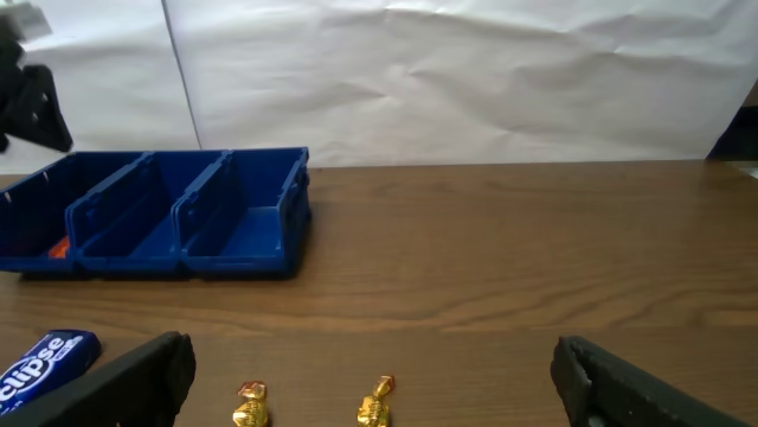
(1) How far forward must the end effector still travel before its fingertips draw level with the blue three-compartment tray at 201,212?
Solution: 10.4 inches
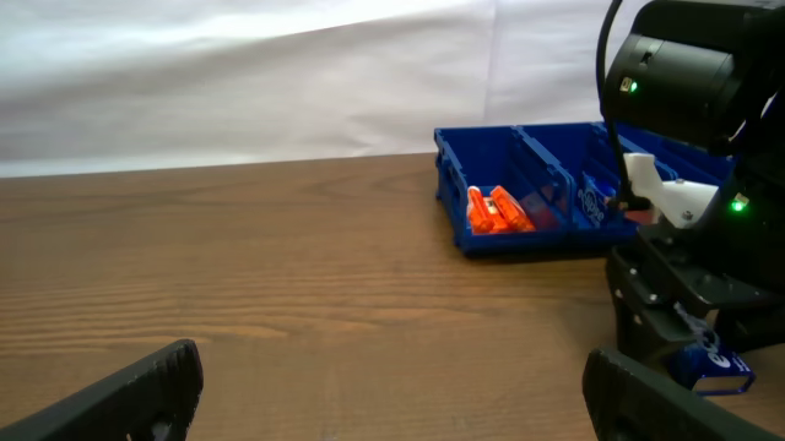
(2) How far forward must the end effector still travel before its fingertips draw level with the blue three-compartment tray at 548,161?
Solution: 12.3 inches
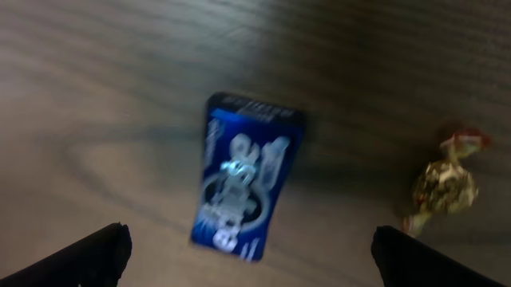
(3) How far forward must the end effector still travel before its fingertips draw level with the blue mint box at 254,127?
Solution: 0.5 inches
